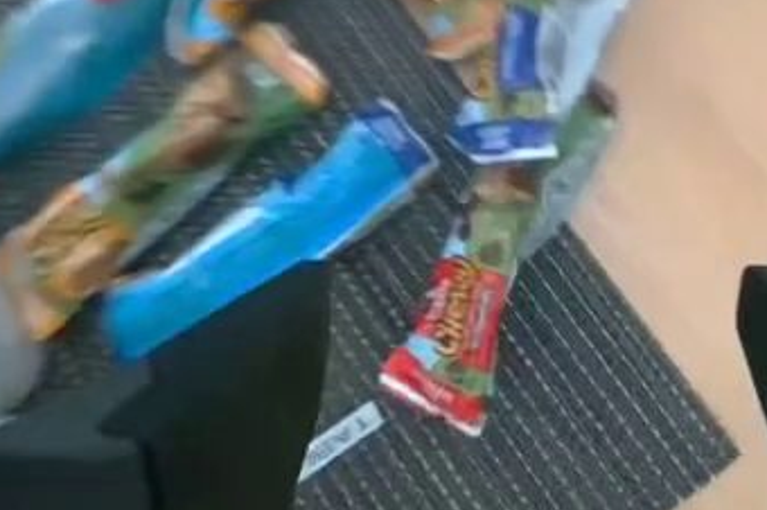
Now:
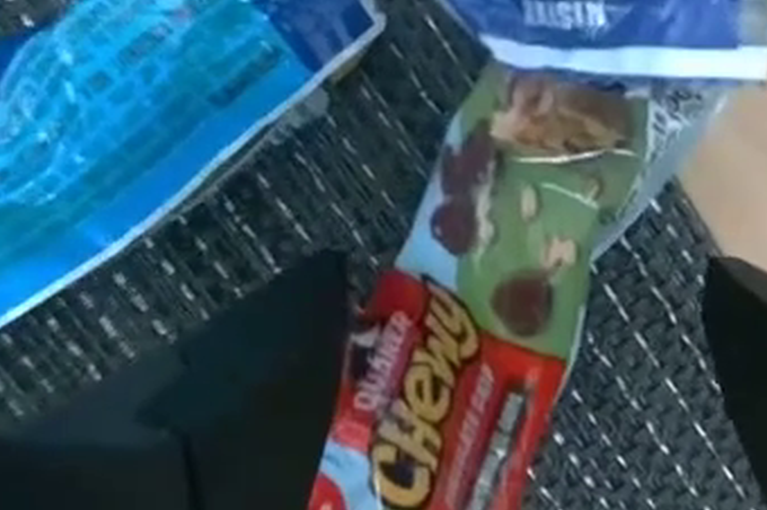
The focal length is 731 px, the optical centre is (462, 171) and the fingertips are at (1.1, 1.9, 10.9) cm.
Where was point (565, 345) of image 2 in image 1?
[508, 271]
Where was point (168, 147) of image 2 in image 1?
[354, 207]
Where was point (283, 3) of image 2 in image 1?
[398, 153]
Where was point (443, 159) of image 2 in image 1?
[460, 209]
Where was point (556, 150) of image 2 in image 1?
[502, 199]
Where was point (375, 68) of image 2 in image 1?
[434, 186]
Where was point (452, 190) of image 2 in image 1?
[463, 218]
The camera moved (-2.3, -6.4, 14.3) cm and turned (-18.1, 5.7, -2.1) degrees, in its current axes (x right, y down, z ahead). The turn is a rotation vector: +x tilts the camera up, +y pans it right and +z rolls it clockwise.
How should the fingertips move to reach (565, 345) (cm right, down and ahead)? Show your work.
Match in image 1: (508, 271)
Lens distortion: small
Without the rotation = (508, 271) rotated by (18.1, -5.7, 2.1) degrees = (435, 38)
Disparity in y = 38 - 345 = -307 px
Pixels from centre = 38 - 171 = -133 px
Depth = (focal length * move down - pixels from centre * move ahead) / disparity = (731 * (-6.4) - (-133) * 14.3) / (-307) = (-4678.4 - (-1901.9)) / (-307) = -2776.5 / (-307) = 9.0 cm
Right of the camera = (x - centre x) * depth / focal length = (565 - 462) * 9.0 / 731 = 1.3 cm
Down from the camera = (y - centre y) * depth / focal length = (345 - 171) * 9.0 / 731 = 2.1 cm
From the fingertips = (right, down, depth) - fingertips = (1.3, 2.1, 9.0) - (1.1, 1.9, 10.9) = (0.2, 0.2, -1.9) cm
Between the fingers? yes
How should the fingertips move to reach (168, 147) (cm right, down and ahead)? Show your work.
Match in image 1: (354, 207)
Lens distortion: small
Without the rotation = (354, 207) rotated by (18.1, -5.7, 2.1) degrees = (275, -36)
Disparity in y = -36 - 147 = -183 px
Pixels from centre = -36 - 171 = -207 px
Depth = (focal length * move down - pixels from centre * move ahead) / disparity = (731 * (-6.4) - (-207) * 14.3) / (-183) = (-4678.4 - (-2960.1)) / (-183) = -1718.3 / (-183) = 9.4 cm
Right of the camera = (x - centre x) * depth / focal length = (168 - 462) * 9.4 / 731 = -3.8 cm
Down from the camera = (y - centre y) * depth / focal length = (147 - 171) * 9.4 / 731 = -0.3 cm
From the fingertips = (right, down, depth) - fingertips = (-3.8, -0.3, 9.4) - (1.1, 1.9, 10.9) = (-4.9, -2.2, -1.5) cm
Between the fingers? no
